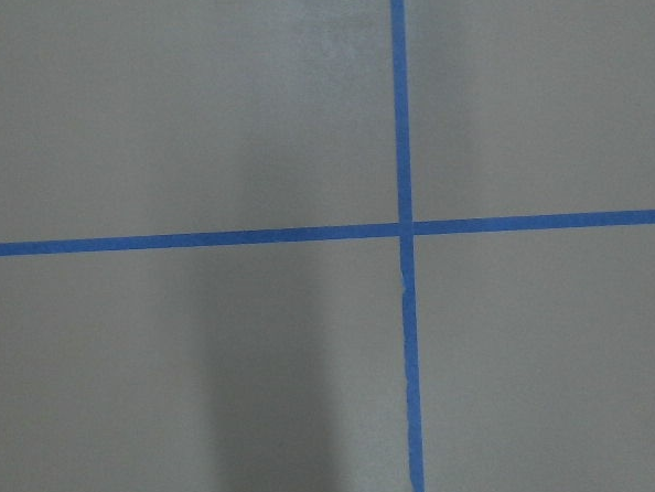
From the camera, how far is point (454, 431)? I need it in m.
0.361 m
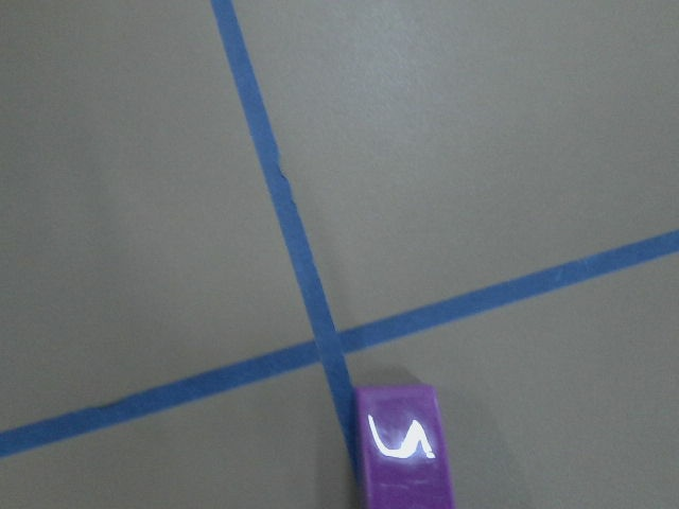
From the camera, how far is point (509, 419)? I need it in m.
0.214 m
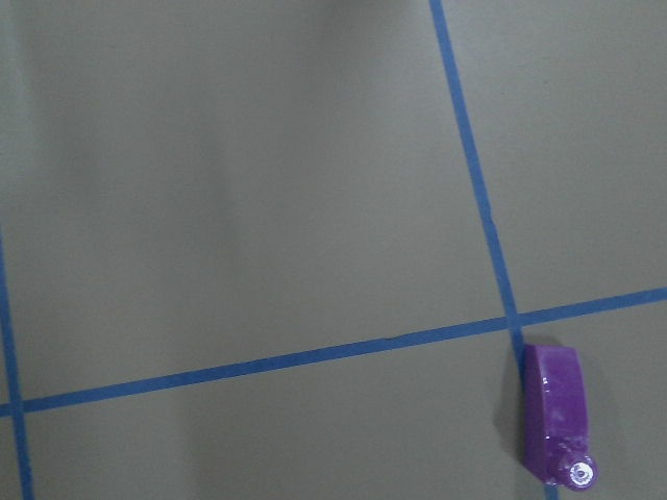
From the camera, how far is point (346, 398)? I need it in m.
0.379 m
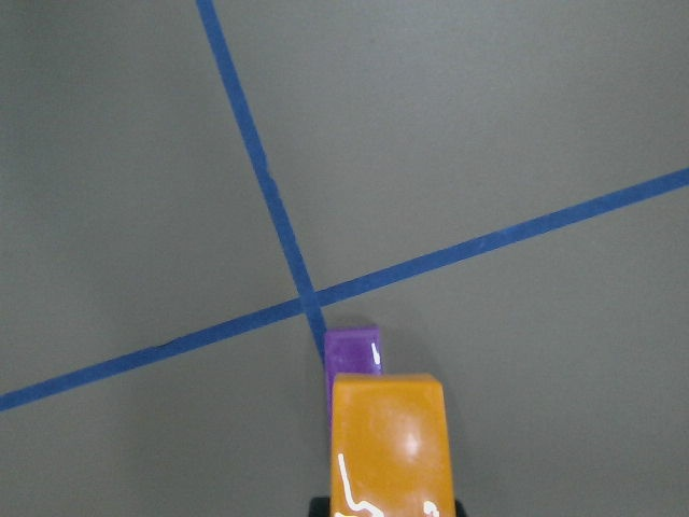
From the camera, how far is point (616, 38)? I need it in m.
0.291 m
